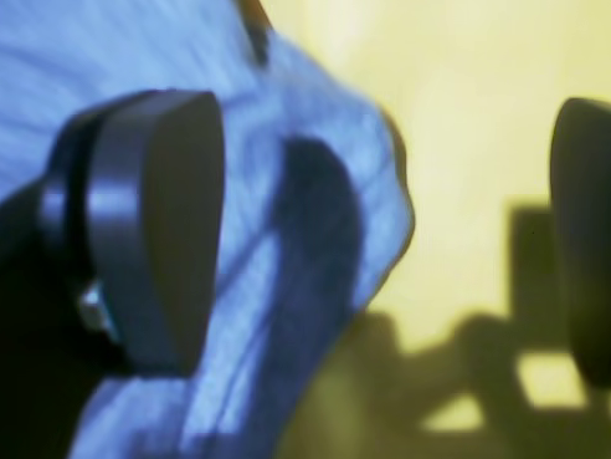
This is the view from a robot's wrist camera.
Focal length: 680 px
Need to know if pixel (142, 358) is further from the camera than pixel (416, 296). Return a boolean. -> False
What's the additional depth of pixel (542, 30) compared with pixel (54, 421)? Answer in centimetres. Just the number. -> 9.9
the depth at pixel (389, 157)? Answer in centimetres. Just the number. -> 17.5
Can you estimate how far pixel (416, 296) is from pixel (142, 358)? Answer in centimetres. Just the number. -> 10.6
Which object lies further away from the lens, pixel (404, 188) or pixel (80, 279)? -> pixel (404, 188)
